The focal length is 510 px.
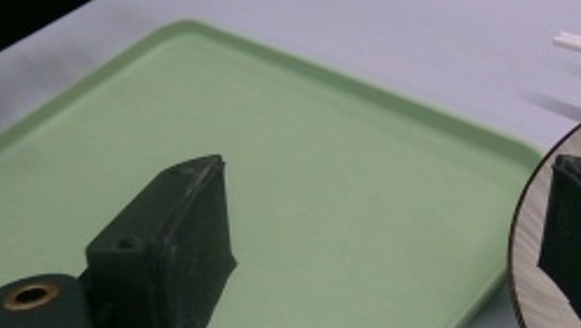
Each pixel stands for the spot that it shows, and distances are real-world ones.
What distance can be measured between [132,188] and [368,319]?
18.7 cm

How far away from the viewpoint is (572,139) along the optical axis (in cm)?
19.0

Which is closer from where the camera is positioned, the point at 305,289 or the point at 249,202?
the point at 305,289

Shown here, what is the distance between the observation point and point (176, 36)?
1.534ft

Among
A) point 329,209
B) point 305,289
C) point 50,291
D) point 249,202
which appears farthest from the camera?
point 249,202

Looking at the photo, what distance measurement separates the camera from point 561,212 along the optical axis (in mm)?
95

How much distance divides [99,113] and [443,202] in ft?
0.965

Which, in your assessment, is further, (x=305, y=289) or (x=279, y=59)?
(x=279, y=59)

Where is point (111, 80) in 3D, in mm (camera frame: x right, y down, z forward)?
(-146, -68, 452)

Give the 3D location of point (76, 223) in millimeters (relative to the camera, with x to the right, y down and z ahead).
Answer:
(-127, 37, 322)

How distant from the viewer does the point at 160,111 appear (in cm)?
38.4

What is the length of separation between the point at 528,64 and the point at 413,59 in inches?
2.80

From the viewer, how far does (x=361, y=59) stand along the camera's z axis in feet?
1.121

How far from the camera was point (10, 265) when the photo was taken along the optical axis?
12.46 inches

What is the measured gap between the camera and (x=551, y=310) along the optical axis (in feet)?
0.515

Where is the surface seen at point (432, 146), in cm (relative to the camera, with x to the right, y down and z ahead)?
(7.2, -0.9, 25.3)

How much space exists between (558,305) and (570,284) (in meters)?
0.082

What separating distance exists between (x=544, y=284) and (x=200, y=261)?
0.421ft

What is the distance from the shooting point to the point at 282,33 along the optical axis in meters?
0.409

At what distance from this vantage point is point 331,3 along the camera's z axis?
41.7cm

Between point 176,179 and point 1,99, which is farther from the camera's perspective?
point 1,99

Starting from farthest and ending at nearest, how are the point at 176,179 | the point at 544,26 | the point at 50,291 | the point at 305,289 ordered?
the point at 544,26
the point at 305,289
the point at 176,179
the point at 50,291

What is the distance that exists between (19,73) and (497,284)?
20.28 inches
